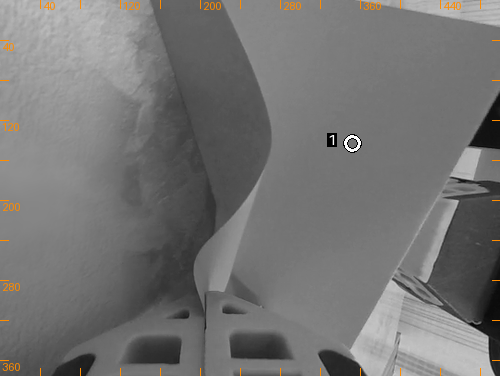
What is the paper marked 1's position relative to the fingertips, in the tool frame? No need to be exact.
right by 4 cm, up by 4 cm, forward by 2 cm
